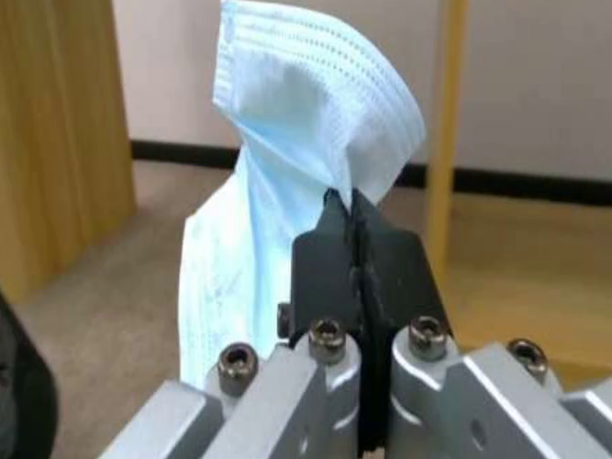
> Can you tell how far the face mask at 297,169 is from the camera, in meters?
0.162
> Which one is closer to the lens, the point at 74,160 or the point at 145,139, in this image?
point at 74,160
> Can you tell how far the point at 210,128 is from the camera, in meters?
1.254
> How far away from the viewer does the point at 145,241 sit, in meters?
0.953
> Say whether the point at 104,408 sits closer to the lens than the point at 100,333 does. Answer yes or no.
yes
> camera to the point at 588,226 distance pls
Answer in meters.
0.750
